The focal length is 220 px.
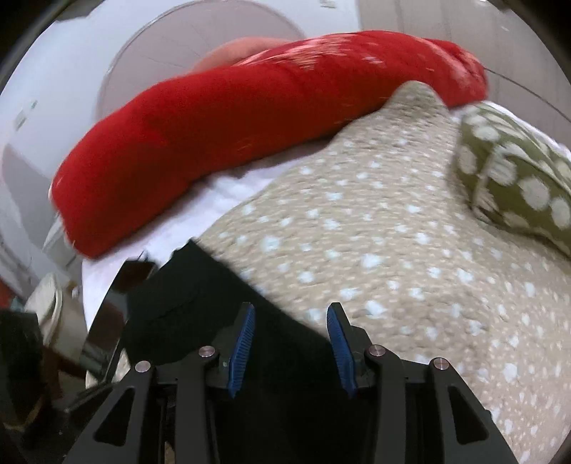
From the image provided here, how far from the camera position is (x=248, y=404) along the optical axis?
112mm

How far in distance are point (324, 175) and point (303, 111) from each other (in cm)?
10.5

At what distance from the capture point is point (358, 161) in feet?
0.92

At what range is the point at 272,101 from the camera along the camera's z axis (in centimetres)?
24.2

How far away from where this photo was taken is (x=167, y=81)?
0.20 m

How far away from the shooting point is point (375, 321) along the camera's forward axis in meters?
0.15

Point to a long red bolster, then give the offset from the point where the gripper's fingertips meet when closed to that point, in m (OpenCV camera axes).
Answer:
(250, 114), offset (-0.049, -0.219, 0.117)

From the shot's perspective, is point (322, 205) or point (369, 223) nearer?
point (369, 223)

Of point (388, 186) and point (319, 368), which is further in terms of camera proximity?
point (388, 186)

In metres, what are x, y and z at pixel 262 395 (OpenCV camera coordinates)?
(-0.015, 0.087, 0.114)

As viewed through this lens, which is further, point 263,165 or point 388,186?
point 263,165

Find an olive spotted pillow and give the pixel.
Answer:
[518,178]

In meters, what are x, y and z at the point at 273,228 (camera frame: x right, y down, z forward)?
(-0.013, -0.025, 0.222)

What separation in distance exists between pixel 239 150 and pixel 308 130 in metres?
0.11

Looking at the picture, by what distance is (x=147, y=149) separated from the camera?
212 mm

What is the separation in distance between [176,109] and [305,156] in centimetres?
20.9

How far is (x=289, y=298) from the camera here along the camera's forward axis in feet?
0.58

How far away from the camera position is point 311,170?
0.27m

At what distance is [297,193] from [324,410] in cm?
22.0
